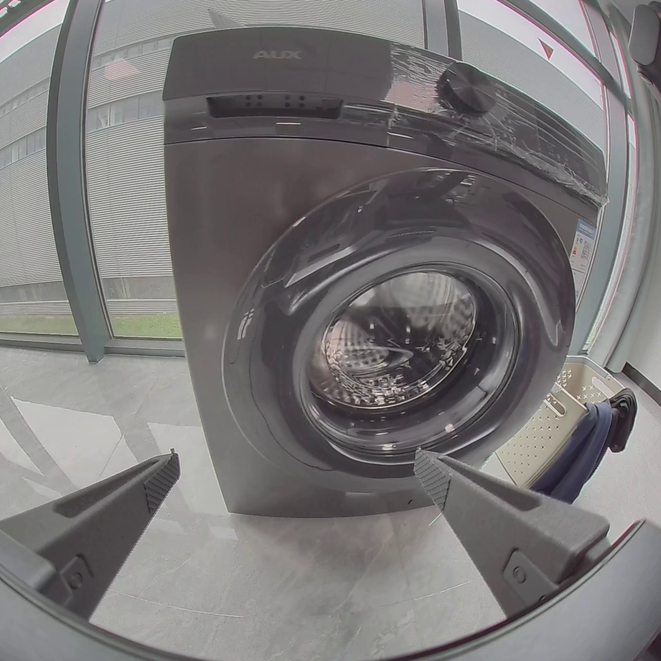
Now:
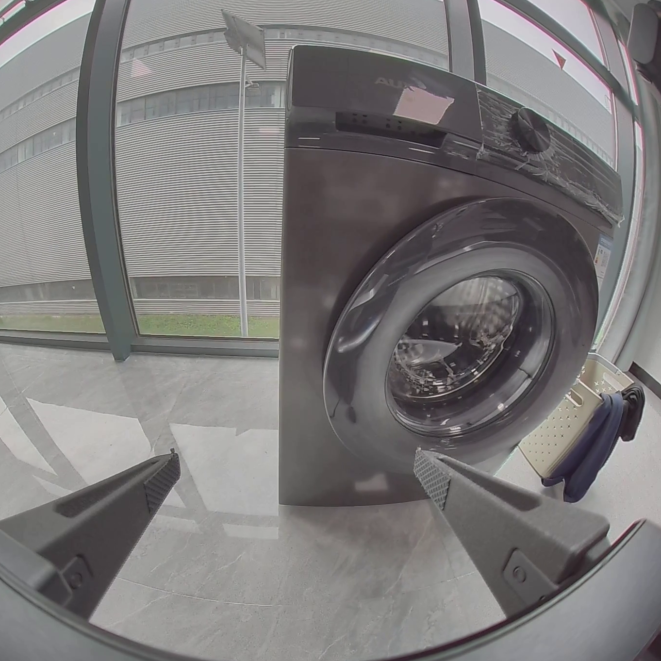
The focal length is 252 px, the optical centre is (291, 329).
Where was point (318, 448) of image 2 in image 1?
[252, 457]
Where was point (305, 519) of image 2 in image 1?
[255, 528]
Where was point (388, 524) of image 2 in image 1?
[344, 539]
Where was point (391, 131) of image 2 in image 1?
[292, 110]
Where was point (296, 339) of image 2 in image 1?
[207, 342]
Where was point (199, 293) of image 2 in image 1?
[169, 295]
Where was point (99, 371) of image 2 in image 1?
[73, 373]
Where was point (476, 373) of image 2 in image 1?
[435, 381]
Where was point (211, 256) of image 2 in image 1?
hidden
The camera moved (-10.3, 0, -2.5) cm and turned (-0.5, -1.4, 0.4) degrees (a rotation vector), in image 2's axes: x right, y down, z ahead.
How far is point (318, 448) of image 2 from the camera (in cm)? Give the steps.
Same point in image 1: (252, 457)
Lens distortion: too large to triangulate
Depth by eye ≈ 43.3 cm
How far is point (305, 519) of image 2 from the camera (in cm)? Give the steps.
Same point in image 1: (255, 528)
Lens distortion: too large to triangulate
Depth by eye ≈ 53.2 cm
